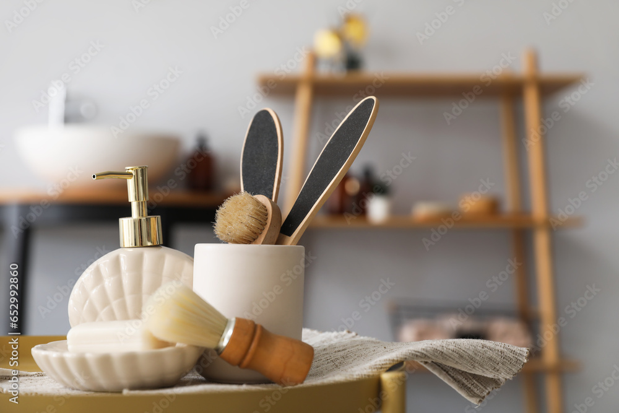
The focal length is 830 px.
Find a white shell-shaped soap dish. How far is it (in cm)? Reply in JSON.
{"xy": [115, 367], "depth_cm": 55.2}
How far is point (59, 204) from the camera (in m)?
1.69
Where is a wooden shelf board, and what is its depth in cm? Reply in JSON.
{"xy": [414, 84], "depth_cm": 189.9}
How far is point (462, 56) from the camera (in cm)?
216.6
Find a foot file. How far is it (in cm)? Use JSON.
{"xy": [329, 169], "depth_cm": 62.6}
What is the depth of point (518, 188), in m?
2.08
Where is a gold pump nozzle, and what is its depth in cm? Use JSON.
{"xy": [138, 217], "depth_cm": 67.3}
